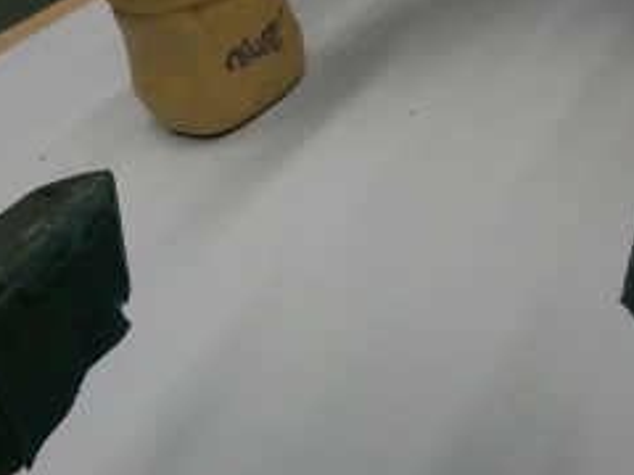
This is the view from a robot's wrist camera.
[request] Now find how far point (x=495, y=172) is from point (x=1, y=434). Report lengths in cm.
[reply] ~18.2 cm
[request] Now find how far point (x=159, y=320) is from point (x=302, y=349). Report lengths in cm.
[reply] ~5.2 cm
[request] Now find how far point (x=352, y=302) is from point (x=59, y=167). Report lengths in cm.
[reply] ~17.1 cm
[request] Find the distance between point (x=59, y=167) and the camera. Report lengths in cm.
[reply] ~27.5 cm
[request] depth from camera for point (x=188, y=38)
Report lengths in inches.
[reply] ~9.1 in
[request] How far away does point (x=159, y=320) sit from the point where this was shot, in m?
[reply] ~0.194 m
